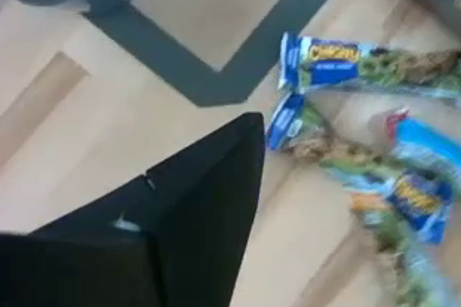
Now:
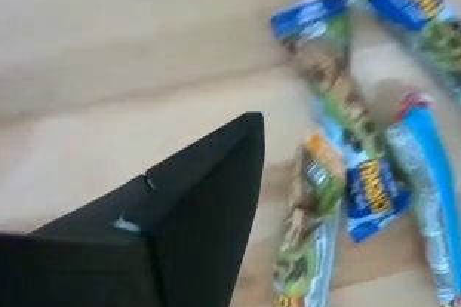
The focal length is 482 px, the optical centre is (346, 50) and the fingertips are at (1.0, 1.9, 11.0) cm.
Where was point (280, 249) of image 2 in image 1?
[392, 291]
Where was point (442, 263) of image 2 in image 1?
out of view
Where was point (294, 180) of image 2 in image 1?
[362, 237]
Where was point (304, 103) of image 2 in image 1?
[327, 177]
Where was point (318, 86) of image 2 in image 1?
[324, 161]
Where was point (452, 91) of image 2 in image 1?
[413, 92]
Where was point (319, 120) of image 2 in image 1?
[346, 182]
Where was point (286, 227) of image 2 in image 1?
[382, 271]
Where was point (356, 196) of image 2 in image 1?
[409, 211]
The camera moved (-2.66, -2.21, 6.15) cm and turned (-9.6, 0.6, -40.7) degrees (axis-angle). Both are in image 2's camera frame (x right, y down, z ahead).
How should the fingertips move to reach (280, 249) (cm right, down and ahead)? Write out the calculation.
In image 1: (392, 291)
Lens distortion: small
With the camera's turn undone = (392, 291) rotated by (9.6, -0.6, 40.7) degrees = (253, 175)
Shift in y = 175 − 249 = -74 px
Pixels from centre = 175 − 50 = 125 px
Depth = (focal length × move down − pixels from centre × move ahead) / shift = (482 × (-2.21) − 125 × 6.15) / (-74) = (-1065.22 − 768.75) / (-74) = -1833.97 / (-74) = 24.8 cm
Right of the camera = (x − centre x) × depth / focal length = (280 − 346) × 24.8 / 482 = -3.4 cm
Down from the camera = (y − centre y) × depth / focal length = (249 − 50) × 24.8 / 482 = 10.2 cm
Offset = (right, down, depth) − fingertips = (-3.4, 10.2, 24.8) − (1.0, 1.9, 11.0) = (-4.4, 8.3, 13.8) cm
Between the fingers? no
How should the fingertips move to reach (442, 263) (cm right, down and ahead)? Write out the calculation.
In image 1: out of view, so can't triangulate
Depth by eye ≈ 25.9 cm
Right of the camera = (x − centre x) × depth / focal length = (442 − 346) × 25.9 / 482 = 5.2 cm
Down from the camera = (y − centre y) × depth / focal length = (263 − 50) × 25.9 / 482 = 11.4 cm
Offset = (right, down, depth) − fingertips = (5.2, 11.4, 25.9) − (1.0, 1.9, 11.0) = (4.2, 9.5, 14.9) cm
Between the fingers? no
